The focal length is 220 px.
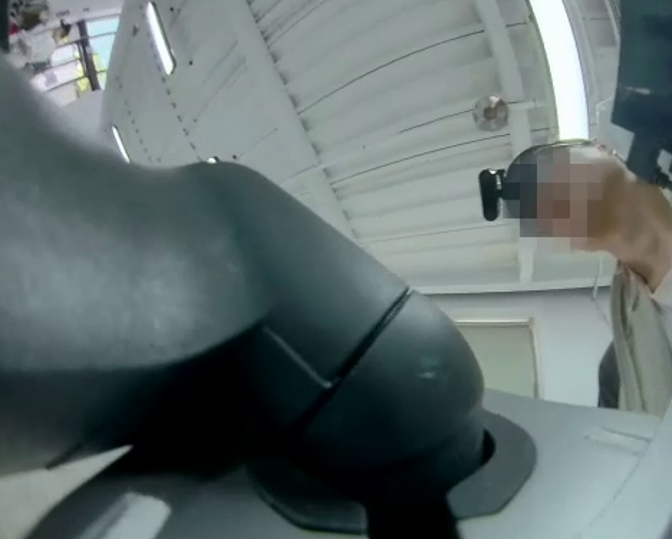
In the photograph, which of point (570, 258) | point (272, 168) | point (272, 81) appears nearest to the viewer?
point (570, 258)

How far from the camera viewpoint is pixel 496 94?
39.65 inches

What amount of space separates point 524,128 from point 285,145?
2.17m

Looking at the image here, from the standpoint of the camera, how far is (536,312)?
1.52 meters

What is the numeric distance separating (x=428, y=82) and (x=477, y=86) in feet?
1.18

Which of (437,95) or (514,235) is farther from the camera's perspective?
(514,235)

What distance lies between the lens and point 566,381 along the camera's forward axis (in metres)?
0.98

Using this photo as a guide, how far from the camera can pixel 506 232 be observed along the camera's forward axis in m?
1.55

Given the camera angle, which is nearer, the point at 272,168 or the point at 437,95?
the point at 437,95

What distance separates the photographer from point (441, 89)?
3.908ft

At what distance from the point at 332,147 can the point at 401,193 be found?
0.79 metres

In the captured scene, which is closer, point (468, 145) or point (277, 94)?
point (468, 145)

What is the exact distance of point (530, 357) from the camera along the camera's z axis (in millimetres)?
1302

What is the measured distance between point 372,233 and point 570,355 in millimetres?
2264

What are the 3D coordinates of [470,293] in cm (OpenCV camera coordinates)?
(143.2, 26.9, 203.6)

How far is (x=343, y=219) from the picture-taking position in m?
2.33

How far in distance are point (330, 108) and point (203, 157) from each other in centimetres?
222.5

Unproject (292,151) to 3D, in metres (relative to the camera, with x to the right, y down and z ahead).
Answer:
(-0.441, -1.098, 1.929)

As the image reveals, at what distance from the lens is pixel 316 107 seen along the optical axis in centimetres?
173.5

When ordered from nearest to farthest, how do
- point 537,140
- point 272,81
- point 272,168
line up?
point 537,140 → point 272,81 → point 272,168

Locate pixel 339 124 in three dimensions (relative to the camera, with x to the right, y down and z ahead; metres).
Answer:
(-0.012, -1.294, 1.748)

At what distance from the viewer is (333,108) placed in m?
1.68

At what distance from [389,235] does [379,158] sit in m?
0.79
